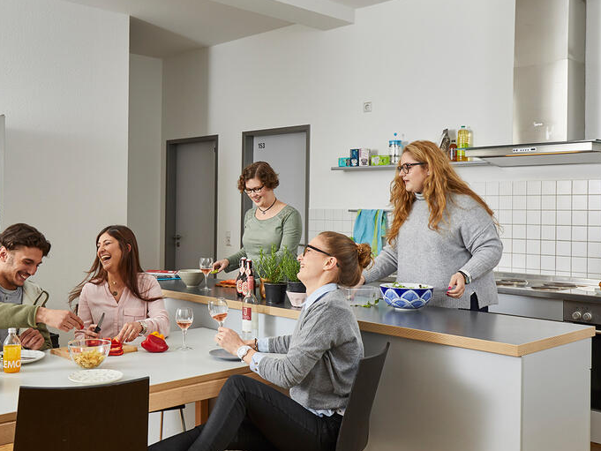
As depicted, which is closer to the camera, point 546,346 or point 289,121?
point 546,346

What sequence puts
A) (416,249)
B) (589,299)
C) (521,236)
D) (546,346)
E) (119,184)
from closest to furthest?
(546,346) < (416,249) < (589,299) < (521,236) < (119,184)

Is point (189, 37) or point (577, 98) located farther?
point (189, 37)

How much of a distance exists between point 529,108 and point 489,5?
863mm

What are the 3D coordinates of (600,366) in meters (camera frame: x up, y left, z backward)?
(-0.73, -1.54, -3.76)

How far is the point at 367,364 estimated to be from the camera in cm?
213

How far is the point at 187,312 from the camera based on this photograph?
246cm

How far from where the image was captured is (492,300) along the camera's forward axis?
3081 mm

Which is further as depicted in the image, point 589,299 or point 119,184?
point 119,184

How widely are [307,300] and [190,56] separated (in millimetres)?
4850

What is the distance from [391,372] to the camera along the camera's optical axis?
2.57m

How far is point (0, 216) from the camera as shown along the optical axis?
4.00 metres

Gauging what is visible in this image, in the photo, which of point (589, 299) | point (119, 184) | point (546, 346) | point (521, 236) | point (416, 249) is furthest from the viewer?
point (119, 184)

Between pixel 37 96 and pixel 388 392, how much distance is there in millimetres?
3562

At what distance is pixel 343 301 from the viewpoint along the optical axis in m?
2.30

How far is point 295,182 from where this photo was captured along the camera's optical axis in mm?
5934

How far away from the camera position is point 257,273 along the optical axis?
313cm

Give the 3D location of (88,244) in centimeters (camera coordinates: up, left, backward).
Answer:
(-15, 165, -518)

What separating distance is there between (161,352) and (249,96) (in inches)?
153

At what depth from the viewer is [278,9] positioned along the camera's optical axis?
193 inches

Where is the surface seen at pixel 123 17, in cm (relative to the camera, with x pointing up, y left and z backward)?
(168, 143, -537)

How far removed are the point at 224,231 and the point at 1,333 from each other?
372cm

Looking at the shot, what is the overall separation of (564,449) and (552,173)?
2290 millimetres
